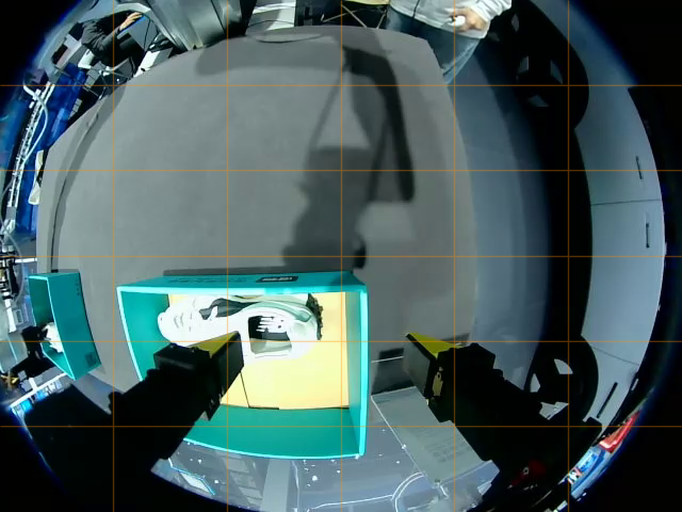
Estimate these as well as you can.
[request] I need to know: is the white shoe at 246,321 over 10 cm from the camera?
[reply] Yes
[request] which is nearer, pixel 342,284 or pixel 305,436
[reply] Pixel 342,284
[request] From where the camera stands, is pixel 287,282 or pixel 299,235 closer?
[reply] Pixel 287,282
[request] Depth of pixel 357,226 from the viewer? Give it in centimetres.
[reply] 38.4 cm
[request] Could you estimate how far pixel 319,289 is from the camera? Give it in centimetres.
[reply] 24.3 cm
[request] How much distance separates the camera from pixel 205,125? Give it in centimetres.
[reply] 35.1 cm
